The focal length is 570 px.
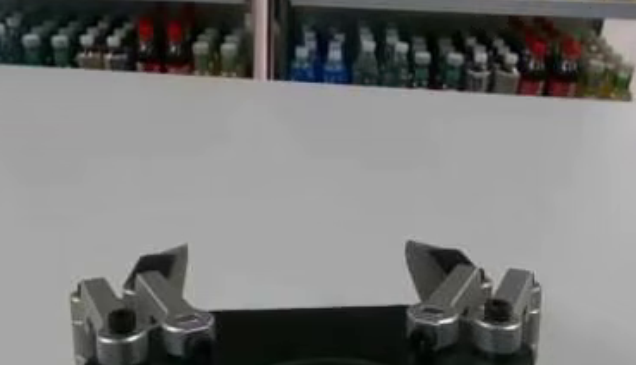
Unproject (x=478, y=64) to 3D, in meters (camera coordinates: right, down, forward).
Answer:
(0.388, -0.286, 1.383)

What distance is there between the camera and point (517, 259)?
0.356 m

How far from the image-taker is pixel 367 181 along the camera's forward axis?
1.415 ft

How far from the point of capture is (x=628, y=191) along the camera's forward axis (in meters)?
0.432

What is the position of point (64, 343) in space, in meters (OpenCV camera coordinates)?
(-0.124, 0.079, 0.278)

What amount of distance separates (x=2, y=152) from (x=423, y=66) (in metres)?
1.109

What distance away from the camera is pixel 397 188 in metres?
0.423

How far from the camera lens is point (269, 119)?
0.520 metres

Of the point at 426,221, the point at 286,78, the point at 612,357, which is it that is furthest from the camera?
the point at 286,78

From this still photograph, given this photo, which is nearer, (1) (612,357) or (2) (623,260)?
(1) (612,357)

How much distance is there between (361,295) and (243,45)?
1.192 m

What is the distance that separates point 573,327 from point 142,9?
152.5cm

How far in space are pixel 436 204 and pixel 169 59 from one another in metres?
1.146

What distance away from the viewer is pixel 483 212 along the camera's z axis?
15.75 inches

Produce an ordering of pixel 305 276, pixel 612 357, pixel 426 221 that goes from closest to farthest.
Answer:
pixel 612 357
pixel 305 276
pixel 426 221

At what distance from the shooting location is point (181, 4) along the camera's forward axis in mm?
1528

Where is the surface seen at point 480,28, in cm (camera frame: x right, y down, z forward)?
(44.9, -42.8, 158.2)

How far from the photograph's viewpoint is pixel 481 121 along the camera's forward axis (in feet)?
1.761

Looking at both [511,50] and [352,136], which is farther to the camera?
[511,50]

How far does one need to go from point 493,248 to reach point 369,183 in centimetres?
10.6

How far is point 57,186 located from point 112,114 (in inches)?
4.99

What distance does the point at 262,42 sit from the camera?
4.262 feet

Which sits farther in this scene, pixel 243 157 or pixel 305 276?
pixel 243 157
